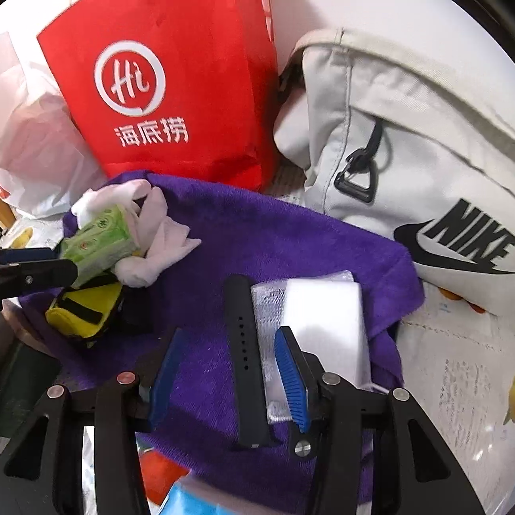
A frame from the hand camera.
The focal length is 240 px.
Estimate the camera's range to the red paper bag at <176, 99>. Tell me briefly. -> About 17.6 cm.
For the black watch strap at <247, 357> and the purple towel at <283, 246>, whose distance to the camera is larger? Tell me briefly. -> Farther: the purple towel
Which one is closer up, the white glove at <160, 246> or the white wrapped sponge at <327, 321>? Tell me briefly. -> Closer: the white wrapped sponge
